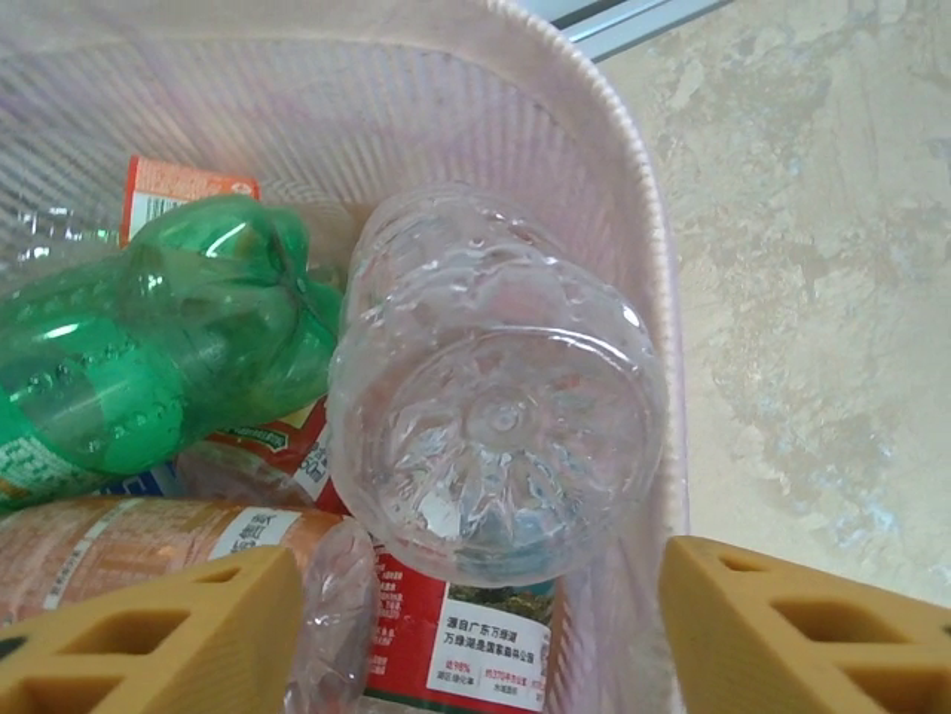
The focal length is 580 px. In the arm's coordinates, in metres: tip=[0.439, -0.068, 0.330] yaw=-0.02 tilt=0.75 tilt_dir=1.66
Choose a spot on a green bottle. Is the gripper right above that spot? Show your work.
Green bottle: pixel (150, 342)
Where the gripper would land: (483, 559)
Gap right in the picture ~ -0.083 m
Gap up in the picture ~ 0.049 m
Picture right, in the arm's axes = (cos(yaw), sin(yaw)) = (cos(-0.02), sin(-0.02)) = (1.000, -0.020)
Picture up, in the arm's axes = (-sin(yaw), cos(yaw)) = (0.020, 1.000)
Move = gap right * picture right + gap up * picture up = -0.083 * (1.000, -0.020) + 0.049 * (0.020, 1.000) = (-0.082, 0.051) m
Goal = tip + move = (0.439, -0.068) + (-0.082, 0.051) = (0.357, -0.017) m
Distance to move = sqrt((-0.082)**2 + 0.051**2) = 0.097 m
Lined up (within 0.02 m)? 0.097 >= 0.02, so no
